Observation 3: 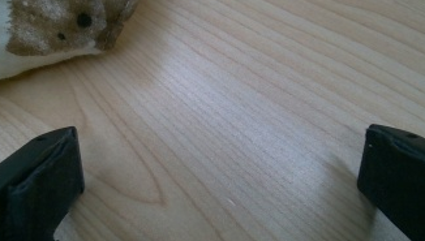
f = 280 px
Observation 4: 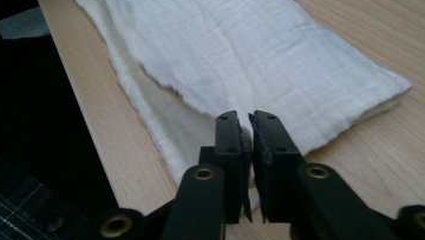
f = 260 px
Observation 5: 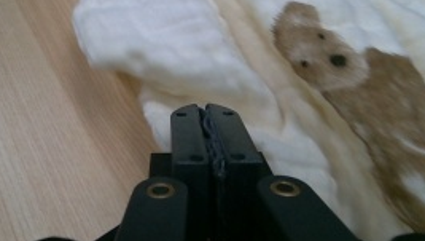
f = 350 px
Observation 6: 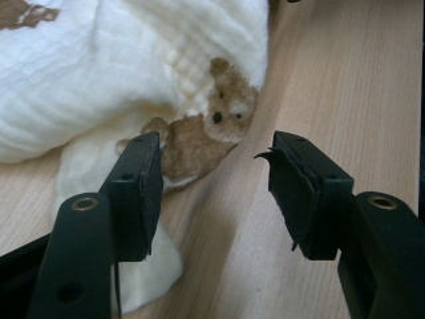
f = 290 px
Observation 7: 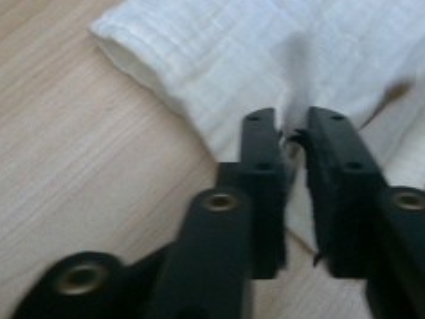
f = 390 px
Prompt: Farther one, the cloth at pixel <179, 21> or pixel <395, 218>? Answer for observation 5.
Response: The cloth at pixel <179, 21>

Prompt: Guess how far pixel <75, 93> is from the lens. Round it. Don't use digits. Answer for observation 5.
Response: Fourteen centimetres

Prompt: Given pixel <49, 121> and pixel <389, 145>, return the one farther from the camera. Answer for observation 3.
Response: Pixel <49, 121>

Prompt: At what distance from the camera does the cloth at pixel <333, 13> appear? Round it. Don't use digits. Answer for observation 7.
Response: Seventeen centimetres

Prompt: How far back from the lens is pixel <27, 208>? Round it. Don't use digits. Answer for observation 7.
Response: Fifteen centimetres

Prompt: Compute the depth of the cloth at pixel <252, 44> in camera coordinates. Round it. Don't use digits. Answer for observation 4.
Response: Eighteen centimetres

